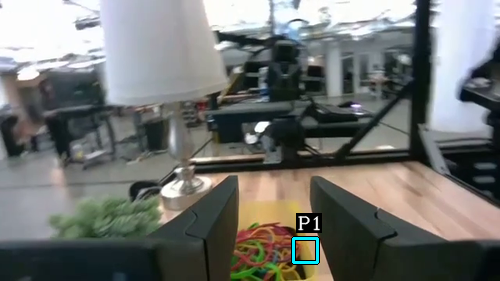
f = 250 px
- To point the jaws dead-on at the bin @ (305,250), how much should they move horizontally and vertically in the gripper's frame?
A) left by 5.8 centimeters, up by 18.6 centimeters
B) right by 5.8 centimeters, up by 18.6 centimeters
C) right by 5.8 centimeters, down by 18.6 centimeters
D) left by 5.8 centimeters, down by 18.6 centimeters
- C
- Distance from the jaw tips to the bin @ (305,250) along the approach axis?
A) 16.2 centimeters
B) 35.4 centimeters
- A
